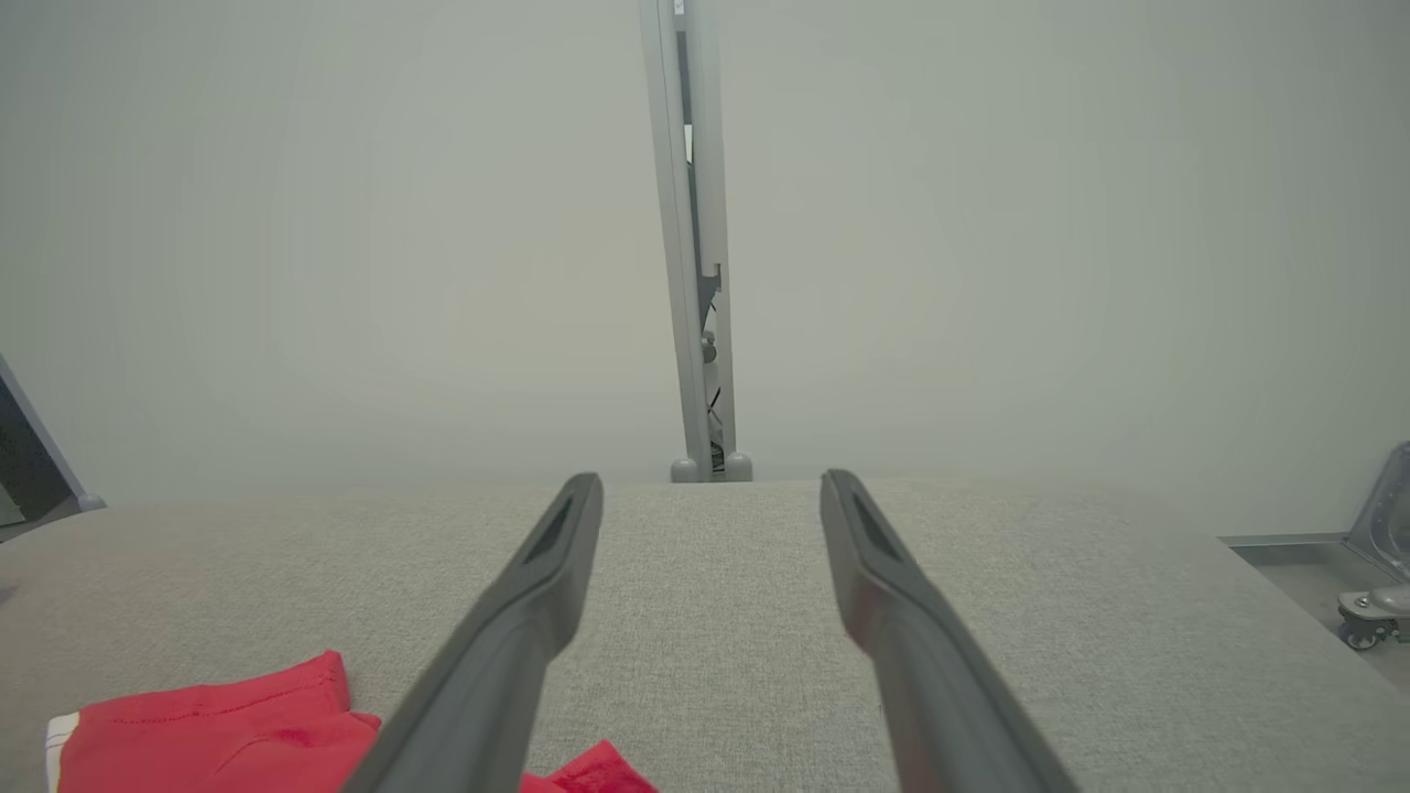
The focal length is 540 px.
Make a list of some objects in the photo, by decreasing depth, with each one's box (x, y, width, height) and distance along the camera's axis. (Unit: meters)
white partition panel: [0, 0, 682, 503]; 0.654 m
white partition panel: [720, 0, 690, 534]; 0.622 m

